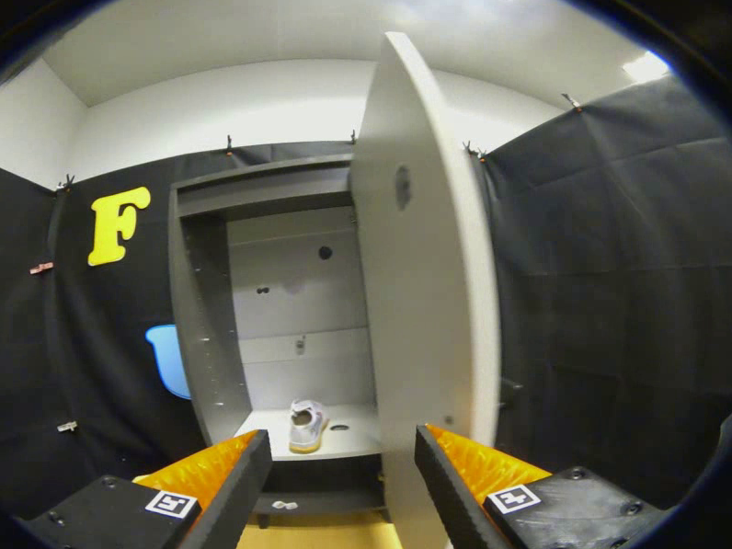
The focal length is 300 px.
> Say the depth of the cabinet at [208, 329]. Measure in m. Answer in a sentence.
The cabinet at [208, 329] has a depth from the camera of 0.553 m.
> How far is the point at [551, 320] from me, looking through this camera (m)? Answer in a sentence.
From the look of it, the point at [551, 320] is 0.865 m from the camera.
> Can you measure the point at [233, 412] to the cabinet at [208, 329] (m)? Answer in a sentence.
The actual distance between the point at [233, 412] and the cabinet at [208, 329] is close to 0.230 m.
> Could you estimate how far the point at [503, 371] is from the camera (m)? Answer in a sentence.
From the look of it, the point at [503, 371] is 1.056 m from the camera.
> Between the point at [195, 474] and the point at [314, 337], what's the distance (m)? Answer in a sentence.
Measured in 3D, the distance from the point at [195, 474] to the point at [314, 337] is 0.683 m.
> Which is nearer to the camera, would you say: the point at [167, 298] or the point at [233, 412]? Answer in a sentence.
In this photo, of the point at [167, 298] and the point at [233, 412], the one closer to the camera is the point at [233, 412].
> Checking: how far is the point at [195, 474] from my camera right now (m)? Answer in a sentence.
Seen from the camera, the point at [195, 474] lies at a depth of 0.076 m.
